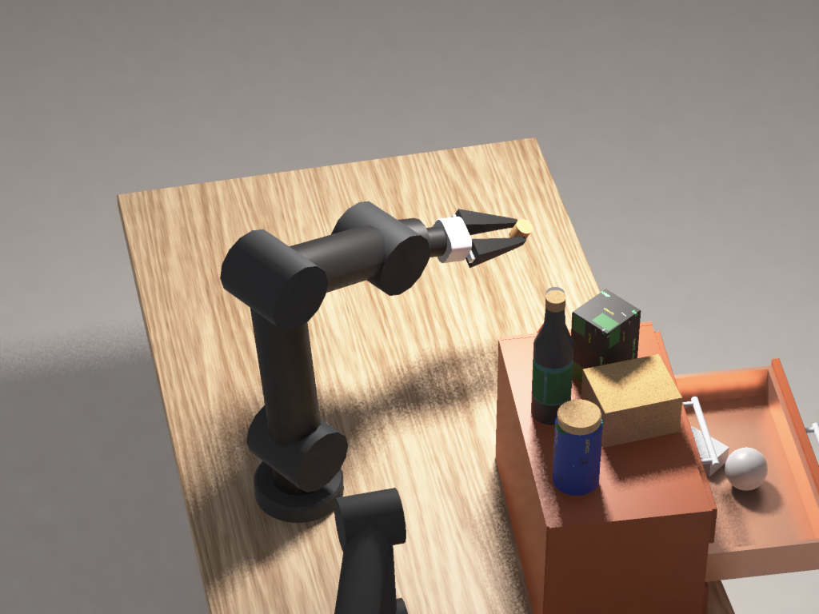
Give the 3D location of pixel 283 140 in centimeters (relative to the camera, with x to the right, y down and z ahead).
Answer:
(-29.5, -39.0, 639.3)

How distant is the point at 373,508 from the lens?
12.766 ft

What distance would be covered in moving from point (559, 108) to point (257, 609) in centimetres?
253.9

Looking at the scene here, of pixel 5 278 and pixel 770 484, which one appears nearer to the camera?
pixel 770 484

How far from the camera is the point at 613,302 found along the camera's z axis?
4.150 metres

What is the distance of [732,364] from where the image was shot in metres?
5.807

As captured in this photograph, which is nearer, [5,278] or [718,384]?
[718,384]

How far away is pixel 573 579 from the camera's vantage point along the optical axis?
4.050m

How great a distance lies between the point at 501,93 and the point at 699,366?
1.046 meters

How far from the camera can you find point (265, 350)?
4.122 metres

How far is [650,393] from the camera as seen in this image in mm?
4081

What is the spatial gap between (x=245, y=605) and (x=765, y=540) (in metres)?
0.803

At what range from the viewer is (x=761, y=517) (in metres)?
4.215

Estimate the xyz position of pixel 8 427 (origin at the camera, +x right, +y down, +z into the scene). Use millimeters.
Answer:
(-831, 249, 5664)

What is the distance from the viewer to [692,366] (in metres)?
5.802

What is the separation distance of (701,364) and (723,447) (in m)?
1.527

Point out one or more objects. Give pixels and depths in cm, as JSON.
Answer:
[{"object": "box", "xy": [633, 399], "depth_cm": 407.2}, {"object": "bottle", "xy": [552, 361], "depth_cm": 404.8}]
